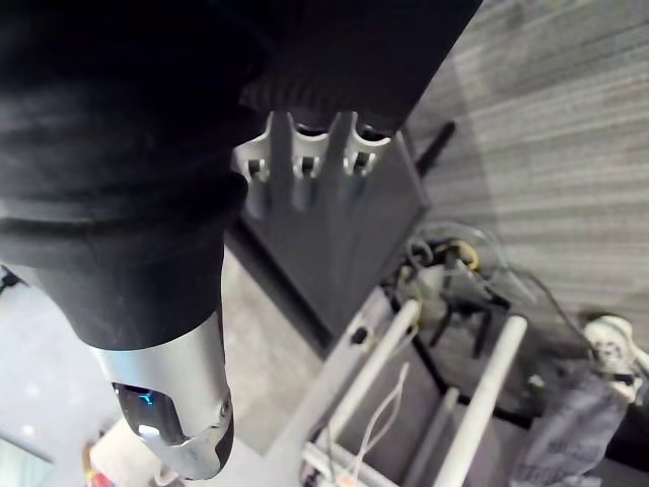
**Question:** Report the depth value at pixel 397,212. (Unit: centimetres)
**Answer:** Around 53.8 cm.

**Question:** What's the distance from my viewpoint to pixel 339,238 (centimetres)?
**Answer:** Around 45.3 cm.

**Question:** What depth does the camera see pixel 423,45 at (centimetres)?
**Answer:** Around 6.4 cm.

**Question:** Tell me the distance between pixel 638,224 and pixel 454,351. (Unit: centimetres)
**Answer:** Around 79.0 cm.

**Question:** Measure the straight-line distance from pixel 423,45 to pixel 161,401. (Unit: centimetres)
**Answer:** Around 10.5 cm.

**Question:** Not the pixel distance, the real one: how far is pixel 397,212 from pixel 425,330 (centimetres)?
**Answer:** Around 86.7 cm.

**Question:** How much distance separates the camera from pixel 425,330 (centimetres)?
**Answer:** Around 125.0 cm.

